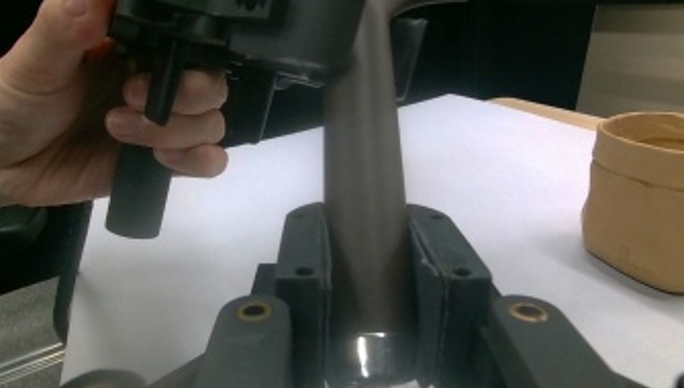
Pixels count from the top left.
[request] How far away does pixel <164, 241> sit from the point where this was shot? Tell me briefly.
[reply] It's about 35.1 centimetres away.
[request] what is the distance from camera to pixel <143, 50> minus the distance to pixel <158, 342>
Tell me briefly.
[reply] Looks like -7.1 centimetres.
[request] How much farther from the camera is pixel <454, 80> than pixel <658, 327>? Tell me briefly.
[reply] Around 107.6 centimetres, I think.
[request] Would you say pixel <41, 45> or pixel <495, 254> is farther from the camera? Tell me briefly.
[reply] That would be pixel <495, 254>.
